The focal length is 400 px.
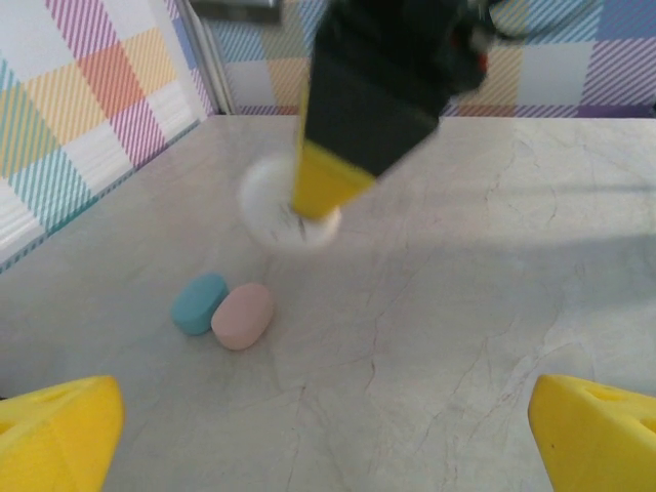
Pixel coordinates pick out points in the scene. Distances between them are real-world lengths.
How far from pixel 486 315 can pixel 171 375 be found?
0.26 metres

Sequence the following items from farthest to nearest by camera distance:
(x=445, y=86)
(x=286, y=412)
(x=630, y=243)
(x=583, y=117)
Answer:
(x=583, y=117)
(x=630, y=243)
(x=286, y=412)
(x=445, y=86)

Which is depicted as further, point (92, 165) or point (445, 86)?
point (92, 165)

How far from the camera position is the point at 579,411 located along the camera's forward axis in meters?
0.07

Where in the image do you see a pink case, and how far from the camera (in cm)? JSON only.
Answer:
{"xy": [243, 316], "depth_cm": 33.0}

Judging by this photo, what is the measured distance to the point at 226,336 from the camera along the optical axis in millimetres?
319

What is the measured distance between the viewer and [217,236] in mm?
467

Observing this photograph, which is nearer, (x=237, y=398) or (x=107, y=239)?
(x=237, y=398)

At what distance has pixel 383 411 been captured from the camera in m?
0.27

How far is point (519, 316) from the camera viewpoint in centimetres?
31.4

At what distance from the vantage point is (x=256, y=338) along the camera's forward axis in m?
0.33

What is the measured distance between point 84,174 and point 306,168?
1.845 ft

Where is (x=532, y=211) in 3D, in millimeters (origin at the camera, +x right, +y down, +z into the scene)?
(214, -36, 407)

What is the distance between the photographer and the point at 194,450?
0.902ft

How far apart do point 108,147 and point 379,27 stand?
1.962 feet

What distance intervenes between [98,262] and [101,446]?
0.43 metres

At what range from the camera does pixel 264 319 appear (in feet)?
1.11

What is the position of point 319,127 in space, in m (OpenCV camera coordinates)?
(-0.001, -0.047, 0.159)

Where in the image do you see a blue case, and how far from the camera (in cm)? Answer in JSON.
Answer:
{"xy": [199, 302], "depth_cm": 35.2}
